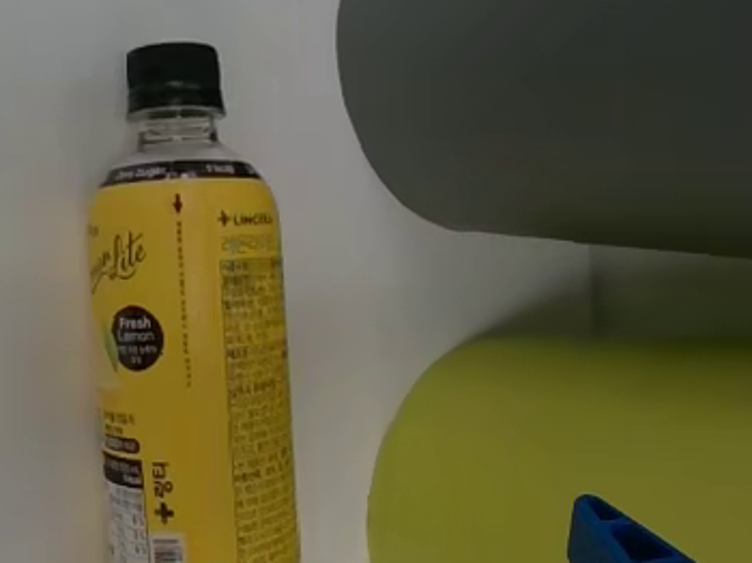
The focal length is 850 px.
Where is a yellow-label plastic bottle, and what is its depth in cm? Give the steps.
Location: (194, 432)
Opposite edges: (99, 377), (288, 364)
Apparent span = √((288 − 99)² + (377 − 364)²) = 189 px
True span ≈ 5.9 cm
Depth = focal length × true span ÷ apparent span = 850 × 5.9 ÷ 189 = 26.5 cm
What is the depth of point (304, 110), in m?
0.345
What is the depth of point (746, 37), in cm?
19.3
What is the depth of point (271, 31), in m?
0.335
